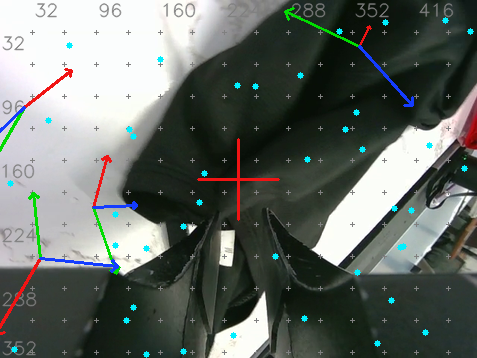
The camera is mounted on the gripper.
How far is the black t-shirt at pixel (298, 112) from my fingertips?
2.3 in
